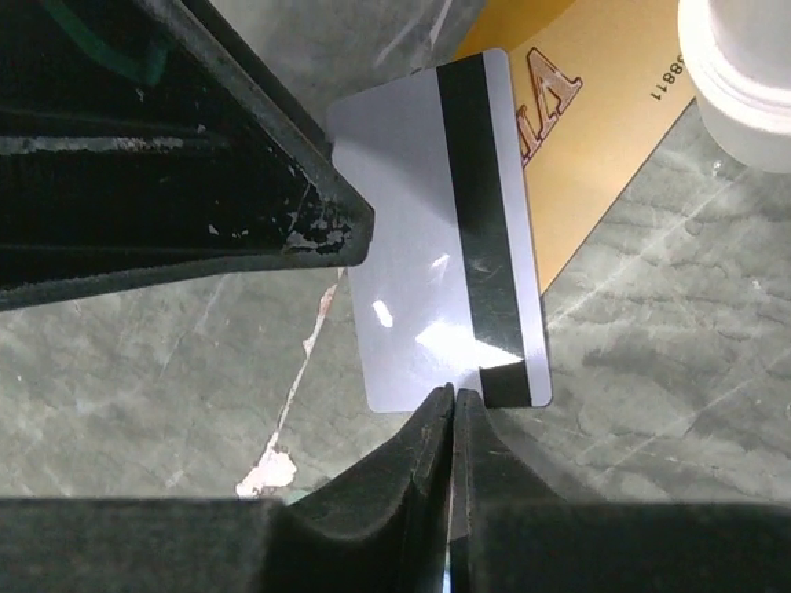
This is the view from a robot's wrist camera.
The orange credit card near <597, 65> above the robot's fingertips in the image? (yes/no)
Yes.
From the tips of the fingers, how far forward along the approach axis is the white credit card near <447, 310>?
Close to 2.0 centimeters.
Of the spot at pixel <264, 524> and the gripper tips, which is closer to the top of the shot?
The gripper tips are closer to the top edge than the spot at pixel <264, 524>.
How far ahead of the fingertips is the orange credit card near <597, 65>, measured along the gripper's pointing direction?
4.8 centimeters.
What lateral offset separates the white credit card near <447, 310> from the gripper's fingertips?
0.2 centimeters to the left, approximately.
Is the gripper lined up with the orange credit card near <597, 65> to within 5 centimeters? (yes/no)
no
